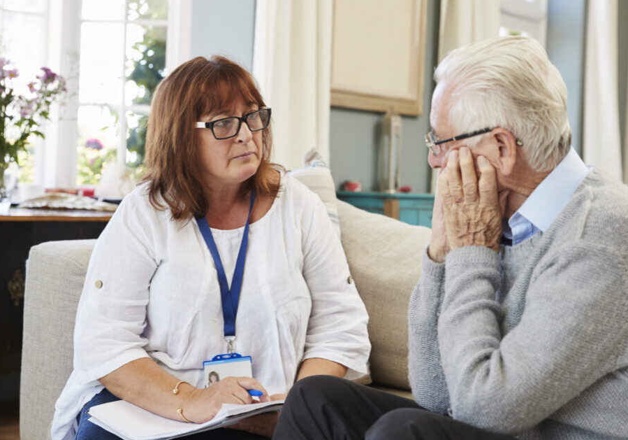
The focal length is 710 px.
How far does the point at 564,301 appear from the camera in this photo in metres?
1.00

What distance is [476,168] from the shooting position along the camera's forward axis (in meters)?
1.24

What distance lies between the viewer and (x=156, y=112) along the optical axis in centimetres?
167

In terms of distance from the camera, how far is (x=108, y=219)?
2.54m

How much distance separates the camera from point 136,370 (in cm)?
150

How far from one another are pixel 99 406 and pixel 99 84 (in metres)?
2.42

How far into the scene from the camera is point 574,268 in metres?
1.02

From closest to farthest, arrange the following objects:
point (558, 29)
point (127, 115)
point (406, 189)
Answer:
1. point (127, 115)
2. point (406, 189)
3. point (558, 29)

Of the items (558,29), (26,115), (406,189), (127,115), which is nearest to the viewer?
(26,115)

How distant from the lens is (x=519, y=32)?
5544 mm

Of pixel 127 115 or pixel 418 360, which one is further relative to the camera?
pixel 127 115

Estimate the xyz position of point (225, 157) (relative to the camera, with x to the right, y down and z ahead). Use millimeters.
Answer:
(-204, -143, 1639)

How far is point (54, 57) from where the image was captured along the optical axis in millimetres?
3394

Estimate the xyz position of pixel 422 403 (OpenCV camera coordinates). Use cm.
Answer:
(19, 32, 126)

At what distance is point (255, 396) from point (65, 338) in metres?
0.57

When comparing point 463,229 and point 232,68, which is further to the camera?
point 232,68

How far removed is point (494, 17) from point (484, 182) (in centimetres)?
398

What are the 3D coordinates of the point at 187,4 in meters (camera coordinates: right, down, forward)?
(-0.64, -1.09, 3.60)

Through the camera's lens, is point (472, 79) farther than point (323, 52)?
No

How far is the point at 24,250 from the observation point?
267 cm

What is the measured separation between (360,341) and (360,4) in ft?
9.57

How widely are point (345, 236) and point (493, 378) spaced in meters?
1.21

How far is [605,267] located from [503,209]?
0.29 meters
